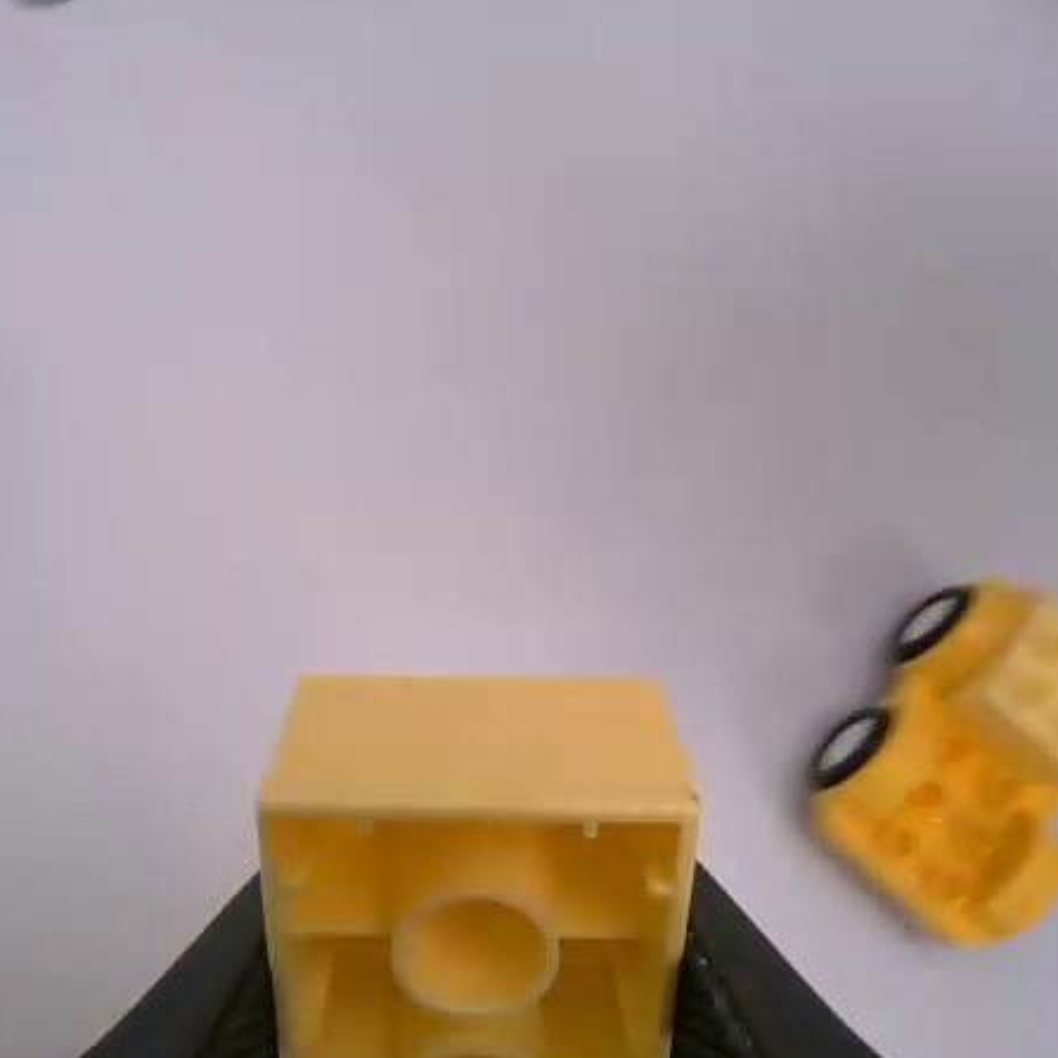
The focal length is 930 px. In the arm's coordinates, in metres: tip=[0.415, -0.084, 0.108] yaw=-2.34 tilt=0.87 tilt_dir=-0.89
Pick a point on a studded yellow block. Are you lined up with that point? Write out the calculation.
Studded yellow block: pixel (1054, 694)
Spot straight below the gripper: (474, 898)
Offset right in the image ≈ 0.165 m
Offset up in the image ≈ 0.055 m
Image right, in the arm's axes = (cos(yaw), sin(yaw)) = (cos(-2.34), sin(-2.34)) = (-0.696, -0.718)
Image up, in the arm's axes = (-sin(yaw), cos(yaw)) = (0.718, -0.696)
Move = offset right × image right + offset up × image up = 0.165 × (-0.696, -0.718) + 0.055 × (0.718, -0.696) = (-0.075, -0.157) m
Target = tip + move = (0.415, -0.084) + (-0.075, -0.157) = (0.340, -0.241) m
Distance to move = √((-0.075)² + (-0.157)²) = 0.174 m
Lined up (within 0.02 m)? 0.174 ≥ 0.02, so no
